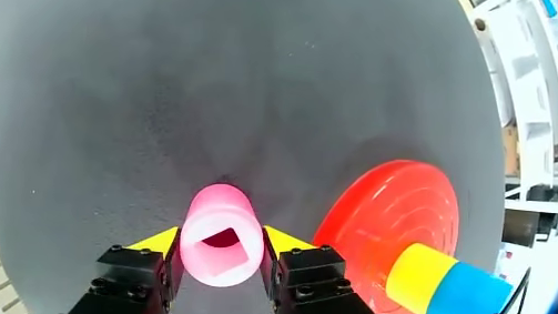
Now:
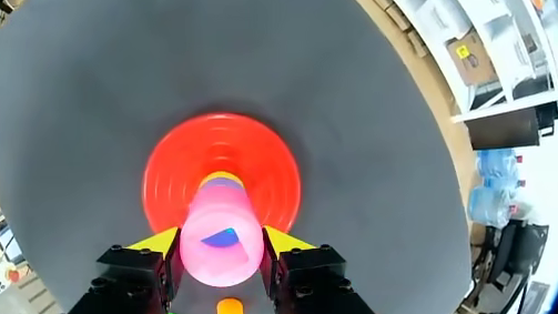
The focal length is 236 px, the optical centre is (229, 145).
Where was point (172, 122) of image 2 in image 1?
[381, 152]
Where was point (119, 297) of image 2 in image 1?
on the gripper
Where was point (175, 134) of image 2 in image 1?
[401, 179]
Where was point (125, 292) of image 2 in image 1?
on the gripper
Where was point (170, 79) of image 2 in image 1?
[386, 85]
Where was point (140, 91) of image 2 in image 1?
[345, 80]
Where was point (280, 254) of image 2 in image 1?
on the gripper
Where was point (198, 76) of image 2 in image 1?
[413, 99]
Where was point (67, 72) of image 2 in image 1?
out of view
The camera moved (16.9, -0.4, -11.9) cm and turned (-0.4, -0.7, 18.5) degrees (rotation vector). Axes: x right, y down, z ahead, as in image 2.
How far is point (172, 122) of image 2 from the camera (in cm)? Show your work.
Match in image 1: (381, 152)
Lens distortion: too large to triangulate
Depth by eye: about 25.9 cm
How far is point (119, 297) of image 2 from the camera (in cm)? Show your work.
Match in image 1: it moves with the camera, so can't triangulate
Depth by eye: about 5.8 cm
